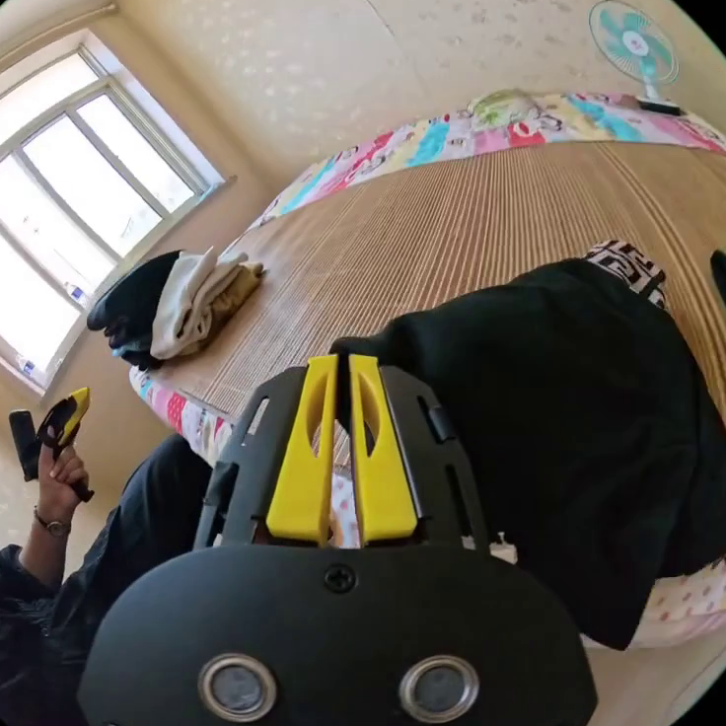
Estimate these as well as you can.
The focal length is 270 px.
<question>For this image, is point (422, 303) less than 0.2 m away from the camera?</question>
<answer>no</answer>
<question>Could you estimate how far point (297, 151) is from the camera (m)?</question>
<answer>1.572 m</answer>
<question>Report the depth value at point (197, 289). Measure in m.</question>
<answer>0.615 m</answer>
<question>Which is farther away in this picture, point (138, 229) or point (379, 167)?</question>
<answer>point (138, 229)</answer>
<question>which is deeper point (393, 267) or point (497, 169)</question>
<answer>point (497, 169)</answer>
